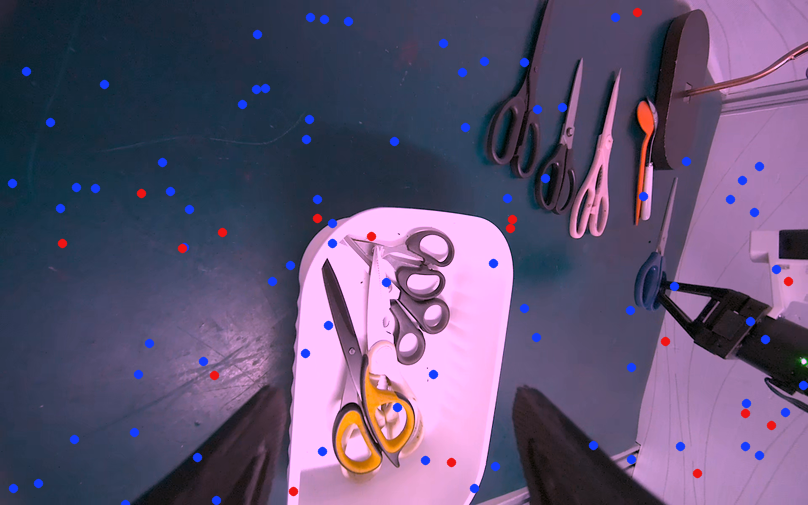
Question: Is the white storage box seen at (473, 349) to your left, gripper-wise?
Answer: no

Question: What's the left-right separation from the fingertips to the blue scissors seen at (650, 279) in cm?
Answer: right by 33.0

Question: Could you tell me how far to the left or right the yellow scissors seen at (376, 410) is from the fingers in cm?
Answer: left by 2.1

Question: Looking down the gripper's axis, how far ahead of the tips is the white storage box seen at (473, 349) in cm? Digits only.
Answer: 11.9

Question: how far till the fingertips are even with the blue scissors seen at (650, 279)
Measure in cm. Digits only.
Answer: 24.9

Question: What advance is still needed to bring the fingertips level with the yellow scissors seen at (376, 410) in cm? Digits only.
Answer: 9.1

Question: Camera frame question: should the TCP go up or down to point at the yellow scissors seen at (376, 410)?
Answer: down

